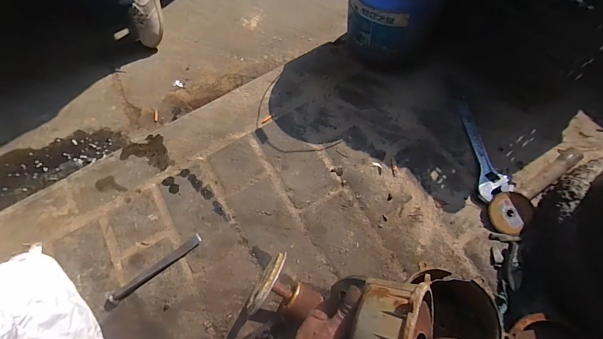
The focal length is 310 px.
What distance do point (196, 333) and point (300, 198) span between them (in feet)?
1.11

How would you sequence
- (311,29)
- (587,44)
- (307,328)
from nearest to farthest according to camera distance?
(307,328) → (587,44) → (311,29)

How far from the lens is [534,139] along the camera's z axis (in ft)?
2.56

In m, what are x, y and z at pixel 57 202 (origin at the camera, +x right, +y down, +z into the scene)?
(-0.574, 0.078, 0.738)

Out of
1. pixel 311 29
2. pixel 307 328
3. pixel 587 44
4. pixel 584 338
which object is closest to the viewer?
pixel 307 328

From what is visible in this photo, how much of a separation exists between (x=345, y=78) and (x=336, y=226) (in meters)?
0.41

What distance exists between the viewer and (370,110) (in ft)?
2.62

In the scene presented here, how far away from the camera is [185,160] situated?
0.76 meters

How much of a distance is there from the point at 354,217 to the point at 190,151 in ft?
1.40

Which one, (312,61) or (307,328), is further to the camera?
(312,61)

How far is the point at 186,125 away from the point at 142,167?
0.492 ft

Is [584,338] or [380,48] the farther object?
[380,48]

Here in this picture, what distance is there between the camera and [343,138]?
772mm

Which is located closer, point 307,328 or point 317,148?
point 307,328

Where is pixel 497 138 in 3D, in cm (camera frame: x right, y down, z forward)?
(48.2, -7.7, 76.9)

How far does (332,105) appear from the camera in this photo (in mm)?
812

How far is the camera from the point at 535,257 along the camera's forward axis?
61.2 centimetres

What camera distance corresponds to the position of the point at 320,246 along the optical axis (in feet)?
2.17

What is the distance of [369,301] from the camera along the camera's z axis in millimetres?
314

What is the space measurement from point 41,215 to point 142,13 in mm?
721

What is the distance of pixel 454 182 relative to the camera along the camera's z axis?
2.319 feet

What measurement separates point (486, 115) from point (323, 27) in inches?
26.84

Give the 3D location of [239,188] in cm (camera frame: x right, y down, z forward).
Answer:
(-14.2, 4.5, 72.0)
